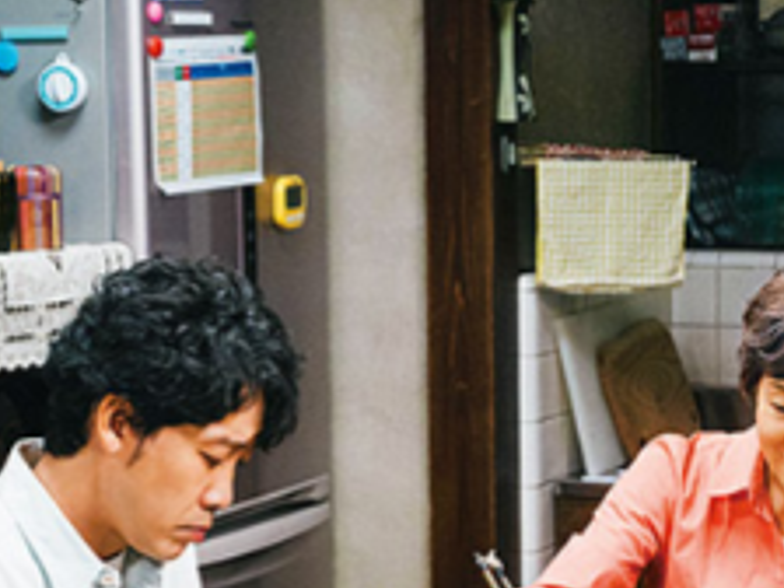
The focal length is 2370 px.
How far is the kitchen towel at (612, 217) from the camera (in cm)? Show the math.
Opposite edges: (535, 221), (687, 221)
Actual span ~ 30.9 cm
Span in pixels = 687 - 535 = 152 px
Depth = focal length * actual span / span in pixels = 2370 * 30.9 / 152 = 481.8 cm
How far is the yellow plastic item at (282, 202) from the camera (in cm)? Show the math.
Opposite edges: (282, 174), (282, 231)
Actual span ~ 10.9 cm
Span in pixels = 231 - 174 = 57 px
Depth = focal length * actual span / span in pixels = 2370 * 10.9 / 57 = 453.2 cm
